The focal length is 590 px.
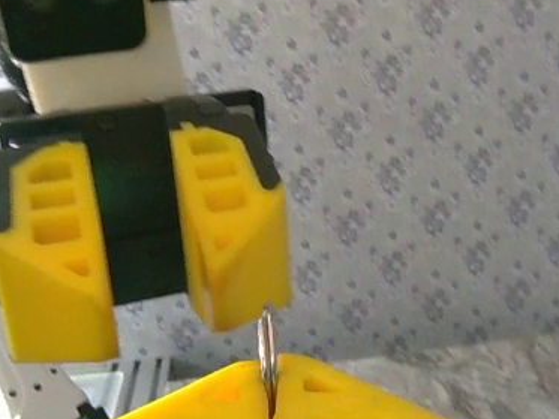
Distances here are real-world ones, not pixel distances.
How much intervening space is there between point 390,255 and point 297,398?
729 mm

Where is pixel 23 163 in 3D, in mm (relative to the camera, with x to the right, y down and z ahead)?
(-69, -12, 154)

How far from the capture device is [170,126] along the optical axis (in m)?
0.174

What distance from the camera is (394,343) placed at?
33.03 inches

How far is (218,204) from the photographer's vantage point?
0.493ft

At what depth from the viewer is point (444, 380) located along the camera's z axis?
717 millimetres

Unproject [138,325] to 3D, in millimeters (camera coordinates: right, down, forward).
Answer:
(-188, 154, 789)

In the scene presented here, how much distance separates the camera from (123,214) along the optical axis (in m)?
0.192

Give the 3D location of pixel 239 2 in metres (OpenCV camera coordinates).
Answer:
(-0.047, -0.242, 0.667)

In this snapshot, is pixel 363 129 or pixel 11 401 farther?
pixel 363 129

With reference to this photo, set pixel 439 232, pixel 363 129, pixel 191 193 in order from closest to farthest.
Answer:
pixel 191 193 < pixel 363 129 < pixel 439 232

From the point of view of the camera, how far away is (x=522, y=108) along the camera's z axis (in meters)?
0.745

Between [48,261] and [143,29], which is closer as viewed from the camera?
[48,261]

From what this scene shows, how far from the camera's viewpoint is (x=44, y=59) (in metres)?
0.170

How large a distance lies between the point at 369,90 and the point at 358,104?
0.068 feet

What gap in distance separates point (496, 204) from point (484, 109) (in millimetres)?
130

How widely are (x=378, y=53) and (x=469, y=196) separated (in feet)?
0.751

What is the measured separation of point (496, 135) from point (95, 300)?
2.350 feet

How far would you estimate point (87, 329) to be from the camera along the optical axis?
0.404 ft

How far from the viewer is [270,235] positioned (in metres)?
0.143

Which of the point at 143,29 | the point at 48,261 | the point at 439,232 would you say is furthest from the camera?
the point at 439,232

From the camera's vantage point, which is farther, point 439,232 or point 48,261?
point 439,232

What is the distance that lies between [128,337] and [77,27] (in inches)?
26.79
